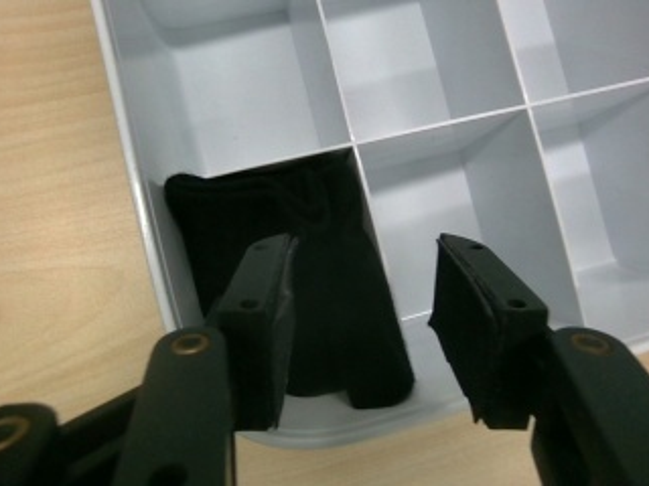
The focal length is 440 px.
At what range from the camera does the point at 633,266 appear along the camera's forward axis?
19.6 centimetres

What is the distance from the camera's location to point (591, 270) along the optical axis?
0.20 m

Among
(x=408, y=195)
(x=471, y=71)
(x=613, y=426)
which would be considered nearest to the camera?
(x=613, y=426)

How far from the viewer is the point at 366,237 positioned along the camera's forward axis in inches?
5.21

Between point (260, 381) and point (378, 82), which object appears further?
point (378, 82)

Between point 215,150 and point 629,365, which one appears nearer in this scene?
point 629,365

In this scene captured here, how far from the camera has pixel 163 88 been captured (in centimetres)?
16.7

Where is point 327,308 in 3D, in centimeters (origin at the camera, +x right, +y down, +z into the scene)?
(0.1, 1.9, 12.4)

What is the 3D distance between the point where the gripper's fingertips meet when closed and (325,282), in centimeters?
1.3

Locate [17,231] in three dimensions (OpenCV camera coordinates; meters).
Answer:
(-0.125, -0.005, 0.177)

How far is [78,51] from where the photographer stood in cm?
18.3

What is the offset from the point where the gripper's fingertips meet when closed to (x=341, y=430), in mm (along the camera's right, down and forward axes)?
(-5, 41, 1)

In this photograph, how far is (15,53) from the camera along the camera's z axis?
0.590 ft

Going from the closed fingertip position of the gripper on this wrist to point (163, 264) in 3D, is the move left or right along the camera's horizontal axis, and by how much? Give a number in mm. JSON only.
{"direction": "left", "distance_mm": 44}

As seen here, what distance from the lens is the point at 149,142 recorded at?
10.7 cm

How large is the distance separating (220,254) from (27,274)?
108mm

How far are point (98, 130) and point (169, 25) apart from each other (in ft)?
0.17

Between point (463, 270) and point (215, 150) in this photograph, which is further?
point (215, 150)

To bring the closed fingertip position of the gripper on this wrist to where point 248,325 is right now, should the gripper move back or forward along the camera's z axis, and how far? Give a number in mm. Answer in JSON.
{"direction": "back", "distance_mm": 42}

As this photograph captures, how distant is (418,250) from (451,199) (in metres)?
0.03

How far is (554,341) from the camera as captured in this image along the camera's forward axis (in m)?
0.07

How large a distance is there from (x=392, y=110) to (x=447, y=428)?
14.5cm

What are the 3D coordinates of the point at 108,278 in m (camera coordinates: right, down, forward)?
(-0.089, 0.015, 0.180)

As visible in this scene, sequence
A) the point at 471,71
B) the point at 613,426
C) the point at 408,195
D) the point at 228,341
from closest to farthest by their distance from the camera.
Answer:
1. the point at 613,426
2. the point at 228,341
3. the point at 471,71
4. the point at 408,195

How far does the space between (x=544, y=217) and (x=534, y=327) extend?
93mm

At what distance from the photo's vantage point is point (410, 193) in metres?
0.20
